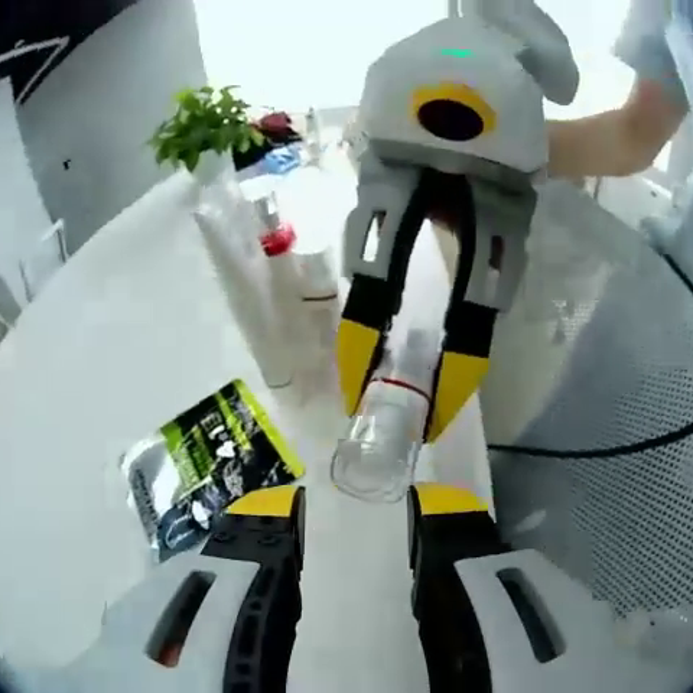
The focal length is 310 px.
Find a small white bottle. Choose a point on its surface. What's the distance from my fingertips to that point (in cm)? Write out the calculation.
Where the fingertips would meet: at (338, 473), depth ≈ 12.4 cm
Small white bottle: at (374, 461), depth ≈ 10.3 cm
Ahead = object depth - fingertip depth = 10.3 - 12.4 = -2.1 cm
Right of the fingertips ≈ 1.3 cm
Down from the fingertips ≈ -1.3 cm
Total distance = √(ahead² + right² + down²) = √((-2.1)² + 1.3² + (-1.3)²) = 2.8 cm
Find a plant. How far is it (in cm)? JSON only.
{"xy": [210, 119], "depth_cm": 63.9}
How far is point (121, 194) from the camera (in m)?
1.817
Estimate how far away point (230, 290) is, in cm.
16.1
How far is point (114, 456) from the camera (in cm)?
23.5
